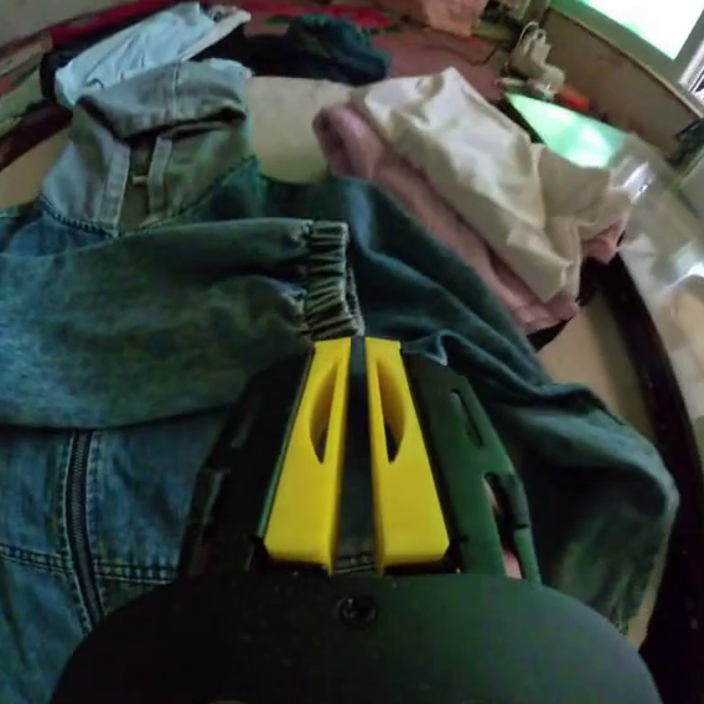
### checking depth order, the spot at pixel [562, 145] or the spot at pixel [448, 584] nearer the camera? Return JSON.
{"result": "spot at pixel [448, 584]"}

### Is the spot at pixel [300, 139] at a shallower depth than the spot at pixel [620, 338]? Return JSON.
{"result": false}

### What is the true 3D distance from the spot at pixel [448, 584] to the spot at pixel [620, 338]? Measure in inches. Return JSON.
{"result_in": 17.0}

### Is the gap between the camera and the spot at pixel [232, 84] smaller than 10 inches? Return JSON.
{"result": false}

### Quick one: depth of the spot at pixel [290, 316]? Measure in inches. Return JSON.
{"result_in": 9.3}

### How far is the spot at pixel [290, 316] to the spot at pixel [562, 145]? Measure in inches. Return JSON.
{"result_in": 20.0}

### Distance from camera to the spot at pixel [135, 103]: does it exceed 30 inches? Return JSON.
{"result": false}

